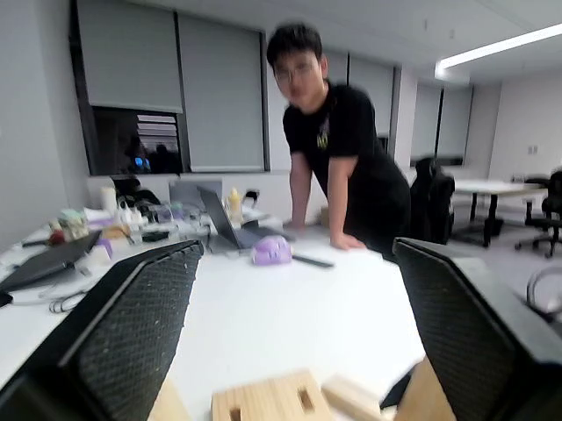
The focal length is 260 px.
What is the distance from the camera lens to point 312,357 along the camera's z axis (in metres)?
0.437

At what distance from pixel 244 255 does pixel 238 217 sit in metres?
0.494

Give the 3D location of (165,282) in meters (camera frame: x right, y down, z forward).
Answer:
(-0.035, 0.015, 0.074)

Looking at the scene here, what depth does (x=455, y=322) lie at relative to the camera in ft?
0.208

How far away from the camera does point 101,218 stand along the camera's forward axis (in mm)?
1222

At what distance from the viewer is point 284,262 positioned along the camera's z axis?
834mm

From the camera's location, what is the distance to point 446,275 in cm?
6.7

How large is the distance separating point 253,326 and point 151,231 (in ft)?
2.780

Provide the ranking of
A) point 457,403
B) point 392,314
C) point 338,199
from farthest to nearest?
point 338,199
point 392,314
point 457,403

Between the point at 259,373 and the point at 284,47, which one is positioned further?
the point at 284,47

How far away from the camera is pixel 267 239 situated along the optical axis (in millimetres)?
846

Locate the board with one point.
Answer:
(268, 398)

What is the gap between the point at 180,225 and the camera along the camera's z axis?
1.315 meters

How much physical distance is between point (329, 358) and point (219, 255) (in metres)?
0.588

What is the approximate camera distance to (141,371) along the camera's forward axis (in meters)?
0.064

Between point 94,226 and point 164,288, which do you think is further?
point 94,226

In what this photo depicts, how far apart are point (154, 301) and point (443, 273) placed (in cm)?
7.4

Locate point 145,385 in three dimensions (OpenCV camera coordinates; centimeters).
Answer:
(-3.5, 3.8, 6.5)
